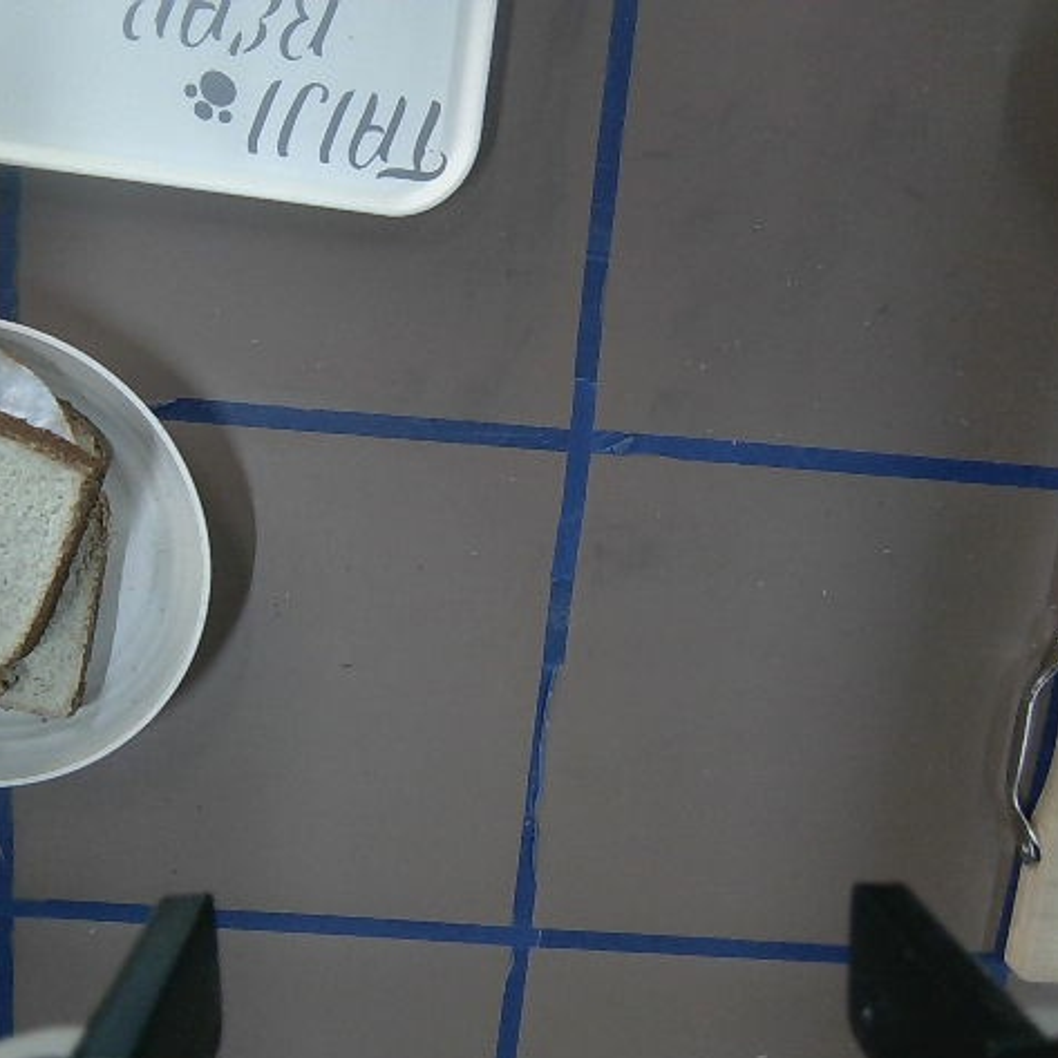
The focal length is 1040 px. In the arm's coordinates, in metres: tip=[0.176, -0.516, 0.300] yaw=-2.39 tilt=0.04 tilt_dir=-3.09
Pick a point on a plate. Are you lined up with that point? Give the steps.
Plate: at (159, 560)
Spot straight below the gripper: (456, 575)
Offset right in the picture ≈ -0.128 m
Offset up in the picture ≈ 0.011 m
Picture right, in the arm's axes = (cos(yaw), sin(yaw)) = (cos(-2.39), sin(-2.39)) = (-0.731, -0.683)
Picture up, in the arm's axes = (-sin(yaw), cos(yaw)) = (0.683, -0.731)
Move = offset right × picture right + offset up × picture up = -0.128 × (-0.731, -0.683) + 0.011 × (0.683, -0.731) = (0.101, 0.079) m
Goal = tip + move = (0.176, -0.516) + (0.101, 0.079) = (0.277, -0.437) m
Length of the move = √(0.101² + 0.079²) = 0.128 m
Lined up (within 0.02 m)? 0.128 ≥ 0.02, so no
